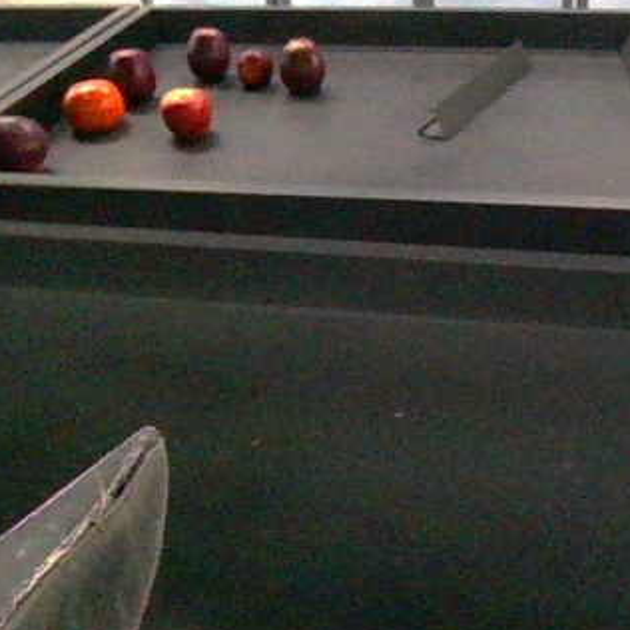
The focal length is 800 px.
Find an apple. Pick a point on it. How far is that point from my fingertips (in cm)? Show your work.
Where the fingertips would meet: at (489, 463), depth ≈ 10.0 cm
Apple: at (184, 106), depth ≈ 115.8 cm
Forward = object depth - fingertip depth = 115.8 - 10.0 = 105.8 cm
Right of the fingertips ≈ -36.2 cm
Down from the fingertips ≈ -28.3 cm
Distance = √(forward² + right² + down²) = √(105.8² + (-36.2)² + (-28.3)²) = 115.3 cm
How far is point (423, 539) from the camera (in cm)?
58.4
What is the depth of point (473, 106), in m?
1.24
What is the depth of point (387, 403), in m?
0.70
